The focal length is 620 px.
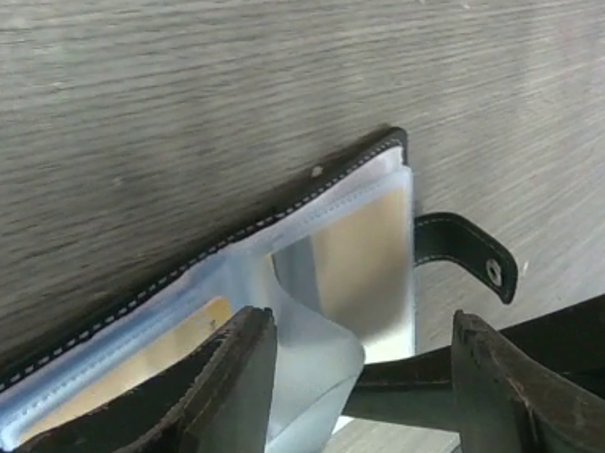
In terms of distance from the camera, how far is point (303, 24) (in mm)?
158

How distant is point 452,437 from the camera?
323mm

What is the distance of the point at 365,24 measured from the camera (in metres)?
0.17

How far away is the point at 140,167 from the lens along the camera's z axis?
0.454 ft

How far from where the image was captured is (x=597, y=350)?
14.9 cm

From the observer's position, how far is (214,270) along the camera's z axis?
15.3 centimetres

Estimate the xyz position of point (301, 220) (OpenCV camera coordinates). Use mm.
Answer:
(0, -1, 169)

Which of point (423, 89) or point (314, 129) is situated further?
point (423, 89)

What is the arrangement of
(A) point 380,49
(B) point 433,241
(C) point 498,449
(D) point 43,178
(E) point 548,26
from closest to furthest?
1. (C) point 498,449
2. (D) point 43,178
3. (A) point 380,49
4. (B) point 433,241
5. (E) point 548,26

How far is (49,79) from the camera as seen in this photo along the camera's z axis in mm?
120

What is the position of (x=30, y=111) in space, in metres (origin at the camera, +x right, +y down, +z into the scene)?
(-0.049, -0.021, 0.119)

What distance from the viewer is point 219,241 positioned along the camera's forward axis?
0.521 ft

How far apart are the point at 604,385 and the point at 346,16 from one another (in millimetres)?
119

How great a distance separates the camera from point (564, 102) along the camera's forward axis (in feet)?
0.95

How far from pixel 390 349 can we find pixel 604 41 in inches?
7.78

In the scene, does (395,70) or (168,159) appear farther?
(395,70)

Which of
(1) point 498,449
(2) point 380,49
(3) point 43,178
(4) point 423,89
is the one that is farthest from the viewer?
(4) point 423,89

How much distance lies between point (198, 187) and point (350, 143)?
0.177 ft

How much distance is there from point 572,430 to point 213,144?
104 mm

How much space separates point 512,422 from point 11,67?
101 millimetres

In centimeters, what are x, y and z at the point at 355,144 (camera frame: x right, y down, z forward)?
(1.6, -2.4, 18.8)

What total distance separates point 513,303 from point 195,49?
24.6 centimetres

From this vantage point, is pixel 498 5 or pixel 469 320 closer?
pixel 469 320
